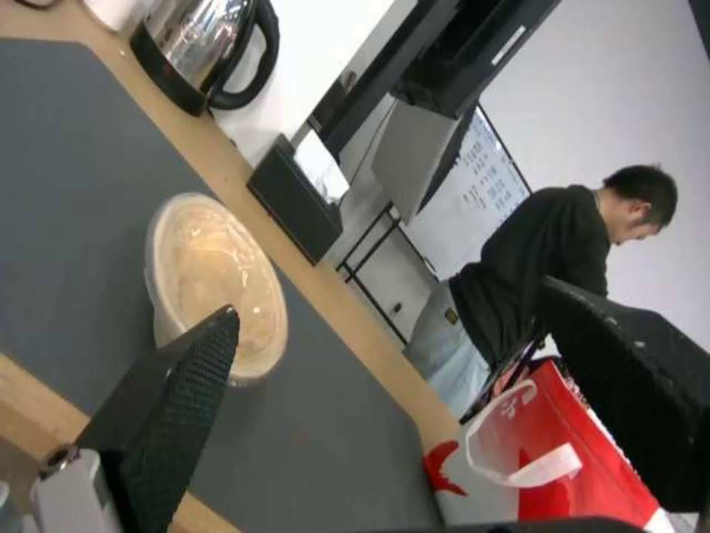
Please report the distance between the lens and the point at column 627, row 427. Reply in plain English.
The depth is 0.082 metres.
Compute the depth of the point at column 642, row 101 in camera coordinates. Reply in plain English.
About 2.691 metres.
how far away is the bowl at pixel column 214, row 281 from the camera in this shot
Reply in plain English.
Depth: 0.390 metres.
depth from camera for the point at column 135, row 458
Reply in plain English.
Roughly 0.069 metres.
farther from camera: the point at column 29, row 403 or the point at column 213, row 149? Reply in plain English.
The point at column 213, row 149 is the more distant one.
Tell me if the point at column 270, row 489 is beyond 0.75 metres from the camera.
No.
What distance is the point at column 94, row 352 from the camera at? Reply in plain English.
It's about 0.270 metres away.
